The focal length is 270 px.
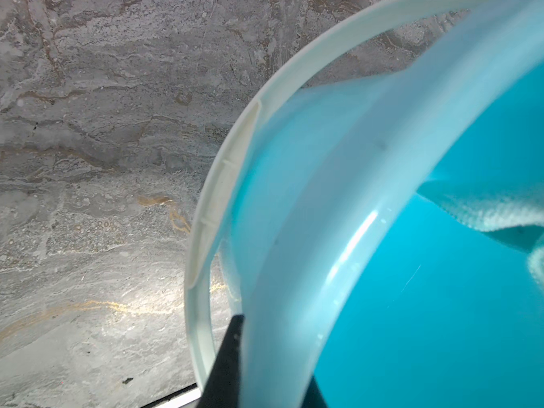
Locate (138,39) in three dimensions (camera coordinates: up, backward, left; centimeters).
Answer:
(12.8, -21.1, 11.1)

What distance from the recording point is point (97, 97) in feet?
0.674

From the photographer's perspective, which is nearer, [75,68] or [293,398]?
[293,398]

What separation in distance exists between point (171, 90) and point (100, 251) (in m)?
0.137

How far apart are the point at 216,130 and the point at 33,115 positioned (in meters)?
0.136

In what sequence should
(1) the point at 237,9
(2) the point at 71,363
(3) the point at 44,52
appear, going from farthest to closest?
(1) the point at 237,9 > (2) the point at 71,363 > (3) the point at 44,52

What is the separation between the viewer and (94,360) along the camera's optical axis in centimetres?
22.2

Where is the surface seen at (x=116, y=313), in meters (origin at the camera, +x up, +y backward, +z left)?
(-0.084, -0.225, 0.128)

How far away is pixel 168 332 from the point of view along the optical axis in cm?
23.9

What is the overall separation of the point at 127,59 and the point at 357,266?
0.778 ft

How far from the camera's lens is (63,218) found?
206 mm

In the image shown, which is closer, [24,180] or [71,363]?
[24,180]

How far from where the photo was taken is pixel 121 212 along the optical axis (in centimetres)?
21.9

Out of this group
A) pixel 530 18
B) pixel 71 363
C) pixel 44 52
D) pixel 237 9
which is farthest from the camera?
pixel 237 9

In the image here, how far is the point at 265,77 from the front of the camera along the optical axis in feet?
0.831

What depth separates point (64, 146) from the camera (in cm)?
20.2

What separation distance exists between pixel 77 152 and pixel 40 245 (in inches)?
2.81

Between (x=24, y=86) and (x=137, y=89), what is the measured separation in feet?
0.250

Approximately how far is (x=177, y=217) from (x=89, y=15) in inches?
6.48

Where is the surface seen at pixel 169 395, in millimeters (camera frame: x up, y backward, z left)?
(-155, -245, 90)

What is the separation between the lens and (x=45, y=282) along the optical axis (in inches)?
8.15

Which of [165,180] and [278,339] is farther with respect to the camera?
[165,180]

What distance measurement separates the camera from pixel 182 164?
232 mm
